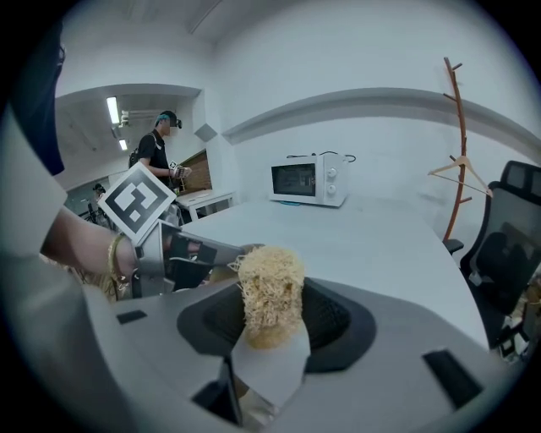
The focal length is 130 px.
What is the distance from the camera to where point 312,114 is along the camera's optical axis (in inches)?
34.36

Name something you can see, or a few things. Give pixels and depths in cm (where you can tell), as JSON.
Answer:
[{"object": "loofah scrubber", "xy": [269, 287], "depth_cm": 9.4}, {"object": "person", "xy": [161, 149]}]

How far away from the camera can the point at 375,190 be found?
80.3cm

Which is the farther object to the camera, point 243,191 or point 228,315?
point 243,191

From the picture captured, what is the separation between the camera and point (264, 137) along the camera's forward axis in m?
1.205

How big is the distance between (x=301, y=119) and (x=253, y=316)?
1.272m

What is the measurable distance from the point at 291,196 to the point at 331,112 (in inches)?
30.94

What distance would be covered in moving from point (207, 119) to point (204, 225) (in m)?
1.397

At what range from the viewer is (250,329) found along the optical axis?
90 mm

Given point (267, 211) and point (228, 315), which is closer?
point (228, 315)

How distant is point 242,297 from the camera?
3.66 inches

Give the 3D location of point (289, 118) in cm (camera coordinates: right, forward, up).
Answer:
(14.3, 99.3, 87.8)

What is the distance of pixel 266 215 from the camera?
1.929 feet

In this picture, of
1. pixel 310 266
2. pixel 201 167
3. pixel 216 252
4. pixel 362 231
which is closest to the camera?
pixel 216 252

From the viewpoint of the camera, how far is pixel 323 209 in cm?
59.7

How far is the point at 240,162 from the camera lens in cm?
150.1

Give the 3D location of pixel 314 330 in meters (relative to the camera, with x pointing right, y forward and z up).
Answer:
(0.031, 0.077, -0.089)

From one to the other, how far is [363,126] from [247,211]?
0.998 meters
